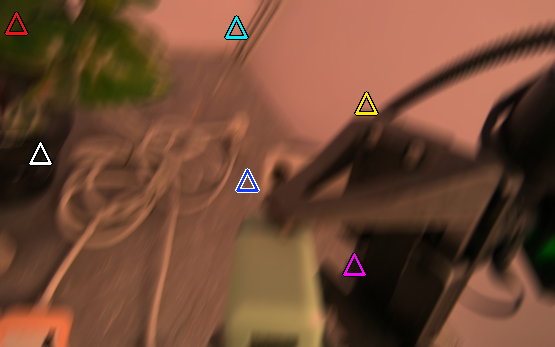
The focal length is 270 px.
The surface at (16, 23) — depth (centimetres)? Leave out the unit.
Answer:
9.6
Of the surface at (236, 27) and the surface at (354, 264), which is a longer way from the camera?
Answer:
surface at (236, 27)
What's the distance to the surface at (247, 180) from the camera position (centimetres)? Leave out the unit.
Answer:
49.1
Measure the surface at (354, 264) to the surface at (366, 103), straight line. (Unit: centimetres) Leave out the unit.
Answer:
53.8
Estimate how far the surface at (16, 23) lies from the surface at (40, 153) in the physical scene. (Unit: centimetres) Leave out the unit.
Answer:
16.3
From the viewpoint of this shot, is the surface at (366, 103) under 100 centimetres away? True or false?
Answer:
True
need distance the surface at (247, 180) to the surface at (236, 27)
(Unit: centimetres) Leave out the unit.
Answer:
39.9
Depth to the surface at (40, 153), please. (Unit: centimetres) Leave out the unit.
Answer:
21.7
